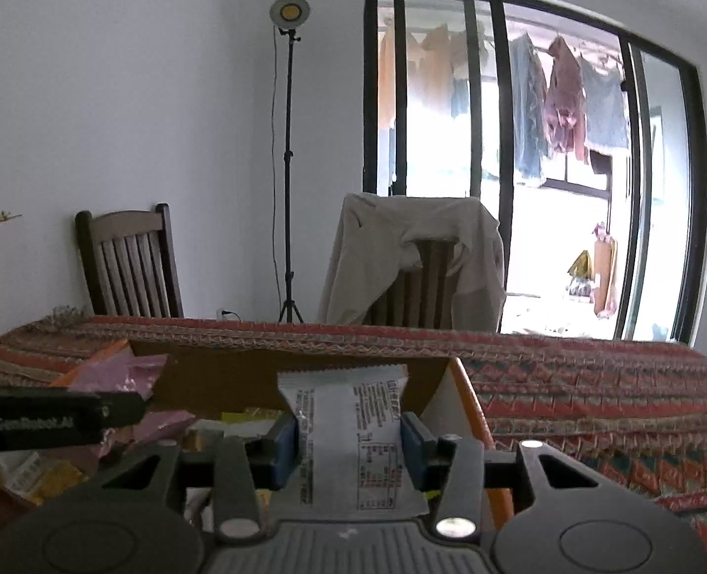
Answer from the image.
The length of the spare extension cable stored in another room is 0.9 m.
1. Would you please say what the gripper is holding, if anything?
The gripper is holding a white packet with printed text on it between its jaws.
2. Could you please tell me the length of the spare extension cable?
The spare extension cable is 0.9 m long.
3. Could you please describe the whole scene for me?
A gripper is at work over an open box of packaged items, with a patterned reddish cloth around it. Behind it are two wooden chairs, one draped with a light-coloured garment, and a lamp on a tall stand against a pale wall. On the right, clothes hang in a bright area beyond dark-framed glass doors.
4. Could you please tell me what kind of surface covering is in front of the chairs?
It is a patterned, mostly red woven cloth with rows of decorative stripes.
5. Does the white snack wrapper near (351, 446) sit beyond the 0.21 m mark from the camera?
No.
